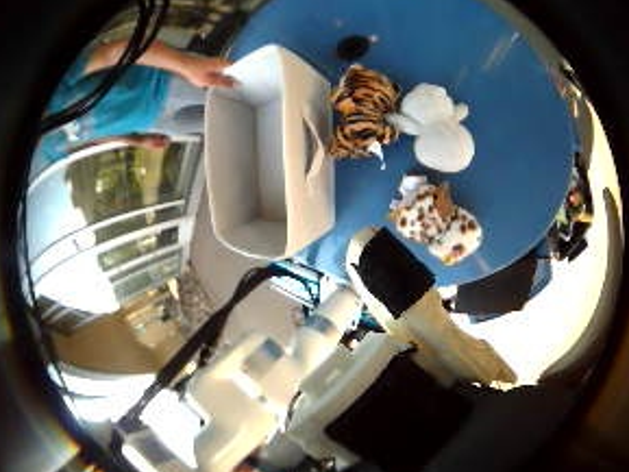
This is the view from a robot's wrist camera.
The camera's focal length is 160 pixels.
Report the point-to-point distance between the surface at (x=199, y=203) and the surface at (x=225, y=320). Give it in inches. A rough figure will do. Return JSON.
Answer:
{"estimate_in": 110}
I'd like to know how much farther the surface at (x=175, y=238) is than the surface at (x=455, y=249) from where the camera is. Give it in inches. A rough figure will do. Return JSON.
Answer:
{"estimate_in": 101}
Determine whether the surface at (x=325, y=340) is located at a distance greater than 9 inches from the camera. Return JSON.
Answer:
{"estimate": true}
How far from the camera would you say the surface at (x=199, y=203) is? Give it in inches. A rough figure will do. Return JSON.
Answer:
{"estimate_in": 93}
please estimate depth for the surface at (x=225, y=320)
Give it in inches. A rough figure will do. Return JSON.
Answer:
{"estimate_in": 11}
What's the distance between the surface at (x=455, y=249) and the surface at (x=175, y=238)? Give it in inches. A rough figure will do. Return JSON.
Answer:
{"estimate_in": 156}
depth from camera for the surface at (x=353, y=212)
Give it in inches. A rough figure will do. Return JSON.
Answer:
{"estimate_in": 13}
Find the distance between the surface at (x=395, y=233) and the camera. Give it in inches. A rough figure will do. Return JSON.
Answer:
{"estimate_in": 12}
